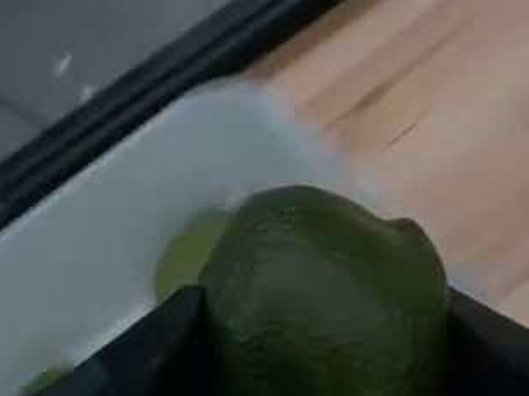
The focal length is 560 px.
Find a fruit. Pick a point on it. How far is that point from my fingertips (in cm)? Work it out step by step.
Where the fingertips would meet: pixel (323, 316), depth ≈ 11.0 cm
Fruit: pixel (323, 279), depth ≈ 8.9 cm
Ahead = object depth - fingertip depth = 8.9 - 11.0 = -2.1 cm
Right of the fingertips ≈ -0.2 cm
Down from the fingertips ≈ -0.9 cm
Straight-line distance = √(ahead² + right² + down²) = √((-2.1)² + (-0.2)² + (-0.9)²) = 2.3 cm
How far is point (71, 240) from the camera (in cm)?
19.6
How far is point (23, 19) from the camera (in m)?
1.751
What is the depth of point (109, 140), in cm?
29.2
